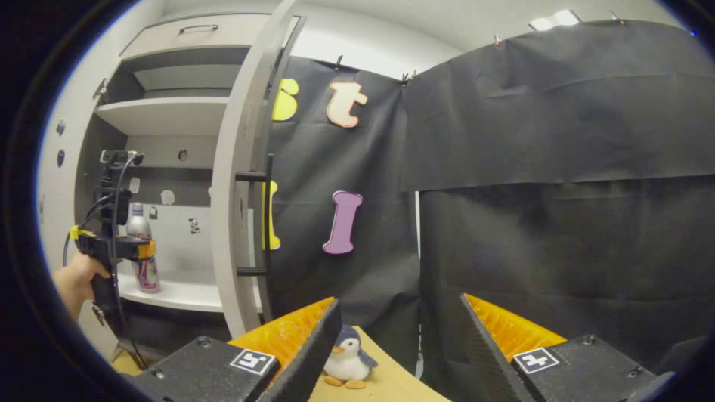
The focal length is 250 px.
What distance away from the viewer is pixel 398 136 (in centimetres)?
113.7

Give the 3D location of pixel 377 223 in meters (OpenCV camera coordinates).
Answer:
(0.091, 0.116, 1.095)

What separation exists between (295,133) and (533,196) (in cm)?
94.9

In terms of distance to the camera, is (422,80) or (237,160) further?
(422,80)

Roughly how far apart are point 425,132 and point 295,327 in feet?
3.401

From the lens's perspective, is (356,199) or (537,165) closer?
(537,165)

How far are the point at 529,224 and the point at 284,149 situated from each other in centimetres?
97.5

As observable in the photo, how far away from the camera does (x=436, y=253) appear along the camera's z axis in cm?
97.2

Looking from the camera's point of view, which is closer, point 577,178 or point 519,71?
point 577,178

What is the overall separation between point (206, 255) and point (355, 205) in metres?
0.663

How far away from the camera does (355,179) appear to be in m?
1.056

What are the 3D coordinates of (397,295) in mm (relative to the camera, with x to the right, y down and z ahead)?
(183, 518, 1074)

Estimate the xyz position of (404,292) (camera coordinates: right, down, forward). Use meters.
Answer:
(0.218, 0.506, 1.081)

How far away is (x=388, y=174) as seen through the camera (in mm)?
1118

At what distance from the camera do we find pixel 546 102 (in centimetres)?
53.5

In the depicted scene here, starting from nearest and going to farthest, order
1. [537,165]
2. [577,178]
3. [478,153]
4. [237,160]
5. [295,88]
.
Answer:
[237,160] < [577,178] < [537,165] < [478,153] < [295,88]

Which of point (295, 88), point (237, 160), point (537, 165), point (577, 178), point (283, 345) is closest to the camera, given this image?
point (283, 345)

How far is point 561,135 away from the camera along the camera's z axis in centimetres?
50.8

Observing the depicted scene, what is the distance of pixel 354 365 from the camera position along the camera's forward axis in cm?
52.1

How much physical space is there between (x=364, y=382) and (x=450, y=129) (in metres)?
1.078

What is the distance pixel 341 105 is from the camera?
3.409ft

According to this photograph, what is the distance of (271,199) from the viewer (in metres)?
0.919

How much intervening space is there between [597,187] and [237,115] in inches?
32.45
